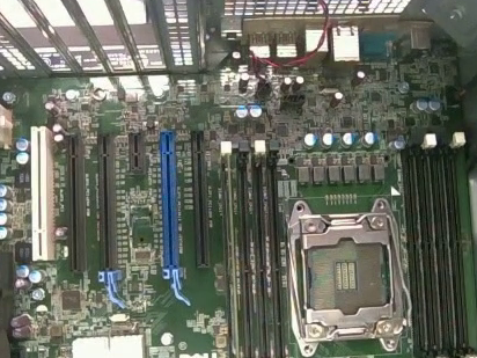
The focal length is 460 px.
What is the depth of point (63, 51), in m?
0.27
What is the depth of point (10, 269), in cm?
28.8
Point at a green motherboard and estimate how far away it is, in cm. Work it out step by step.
Position in the image: (134, 324)
Edges: (19, 283), (414, 254)
Size in pixels = √((414 - 19)² + (283 - 254)²) = 396 px
Real size ≈ 25.9 cm
Depth = focal length × real size / size in pixels = 460 × 25.9 / 396 = 30.1 cm
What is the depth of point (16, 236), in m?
0.30
